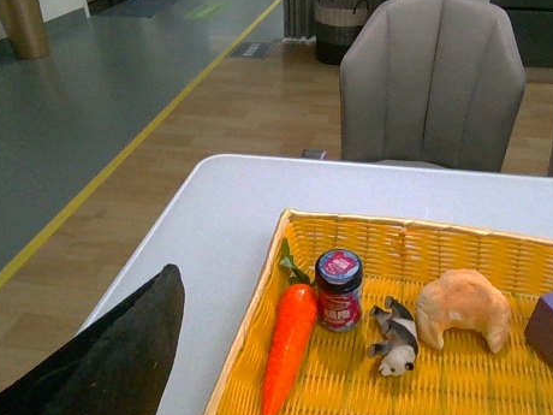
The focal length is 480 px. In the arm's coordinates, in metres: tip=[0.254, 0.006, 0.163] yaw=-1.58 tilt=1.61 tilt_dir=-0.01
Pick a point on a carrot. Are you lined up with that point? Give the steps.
Carrot: pixel (289, 349)
Where the gripper would land if it went straight down: below the image
Gap right in the image ≈ -0.036 m
Gap up in the image ≈ 0.248 m
Image right, in the arm's axes = (cos(yaw), sin(yaw)) = (cos(-1.58), sin(-1.58)) = (-0.009, -1.000)
Image up, in the arm's axes = (-sin(yaw), cos(yaw)) = (1.000, -0.009)
Move = gap right · image right + gap up · image up = -0.036 · (-0.009, -1.000) + 0.248 · (1.000, -0.009) = (0.248, 0.034) m
New position = tip + move = (0.254, 0.006) + (0.248, 0.034) = (0.502, 0.040) m
Length of the move = √(0.248² + 0.034²) = 0.250 m
Lined up (within 0.02 m)? 0.250 ≥ 0.02, so no
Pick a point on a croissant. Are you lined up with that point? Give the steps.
Croissant: pixel (463, 308)
Where the gripper would land if it went straight down: below the image
Gap right in the image ≈ 0.133 m
Gap up in the image ≈ 0.283 m
Image right, in the arm's axes = (cos(yaw), sin(yaw)) = (cos(-1.58), sin(-1.58)) = (-0.009, -1.000)
Image up, in the arm's axes = (-sin(yaw), cos(yaw)) = (1.000, -0.009)
Move = gap right · image right + gap up · image up = 0.133 · (-0.009, -1.000) + 0.283 · (1.000, -0.009) = (0.282, -0.136) m
New position = tip + move = (0.254, 0.006) + (0.282, -0.136) = (0.536, -0.130) m
Length of the move = √(0.282² + (-0.136)²) = 0.313 m
Lined up (within 0.02 m)? 0.313 ≥ 0.02, so no
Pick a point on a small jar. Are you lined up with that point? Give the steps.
Small jar: pixel (339, 290)
Where the gripper would land if it went straight down: below the image
Gap right in the image ≈ 0.009 m
Gap up in the image ≈ 0.276 m
Image right, in the arm's axes = (cos(yaw), sin(yaw)) = (cos(-1.58), sin(-1.58)) = (-0.009, -1.000)
Image up, in the arm's axes = (-sin(yaw), cos(yaw)) = (1.000, -0.009)
Move = gap right · image right + gap up · image up = 0.009 · (-0.009, -1.000) + 0.276 · (1.000, -0.009) = (0.276, -0.011) m
New position = tip + move = (0.254, 0.006) + (0.276, -0.011) = (0.530, -0.005) m
Length of the move = √(0.276² + (-0.011)²) = 0.276 m
Lined up (within 0.02 m)? 0.276 ≥ 0.02, so no
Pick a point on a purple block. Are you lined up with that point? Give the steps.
Purple block: pixel (547, 331)
Where the gripper would land if it went straight down: below the image
Gap right in the image ≈ 0.211 m
Gap up in the image ≈ 0.260 m
Image right, in the arm's axes = (cos(yaw), sin(yaw)) = (cos(-1.58), sin(-1.58)) = (-0.009, -1.000)
Image up, in the arm's axes = (-sin(yaw), cos(yaw)) = (1.000, -0.009)
Move = gap right · image right + gap up · image up = 0.211 · (-0.009, -1.000) + 0.260 · (1.000, -0.009) = (0.258, -0.213) m
New position = tip + move = (0.254, 0.006) + (0.258, -0.213) = (0.512, -0.207) m
Length of the move = √(0.258² + (-0.213)²) = 0.335 m
Lined up (within 0.02 m)? 0.335 ≥ 0.02, so no
